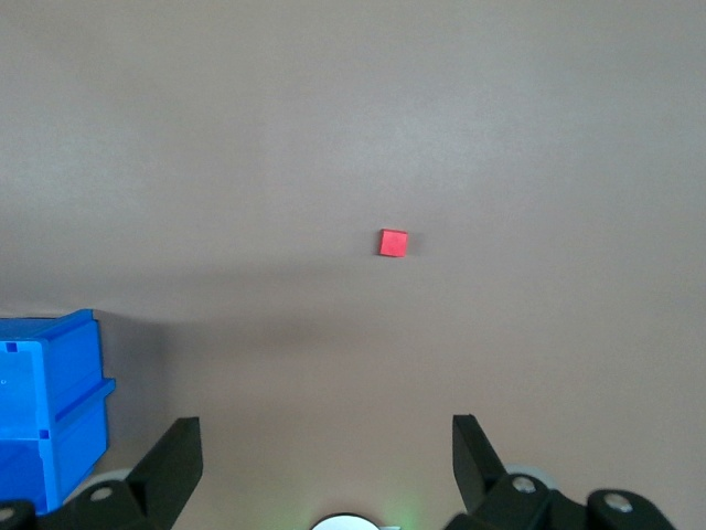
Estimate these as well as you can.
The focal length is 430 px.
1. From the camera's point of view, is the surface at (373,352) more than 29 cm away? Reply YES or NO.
YES
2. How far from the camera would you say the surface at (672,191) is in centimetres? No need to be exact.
62
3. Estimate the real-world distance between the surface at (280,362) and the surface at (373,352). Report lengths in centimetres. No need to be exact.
15
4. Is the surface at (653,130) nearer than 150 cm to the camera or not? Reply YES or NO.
YES
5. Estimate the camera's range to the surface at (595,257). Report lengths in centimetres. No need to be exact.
64
